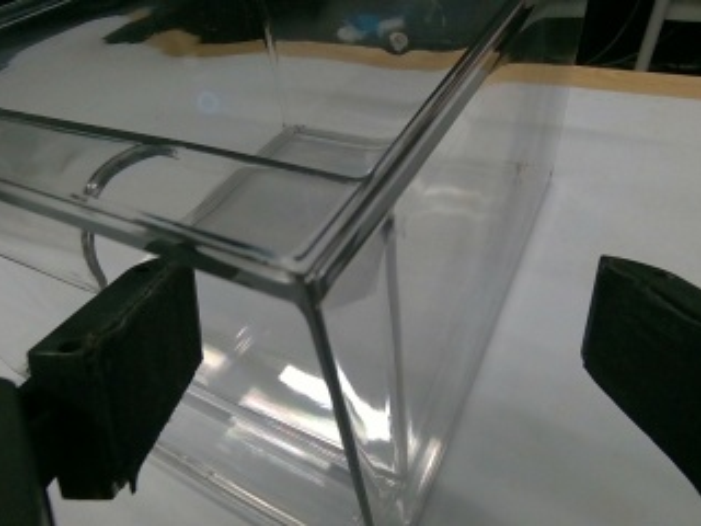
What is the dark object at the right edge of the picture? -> One of the gripper's jaws
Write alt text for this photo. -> A see-through plastic container on a white surface, viewed between the two dark jaws of a gripper.
Let me know the depth of the smooth white worktop located at (656,187). Reply in plain English. -> Around 21.7 centimeters.
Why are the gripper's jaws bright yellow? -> They aren't yellow; the gripper's jaws are black or very dark.
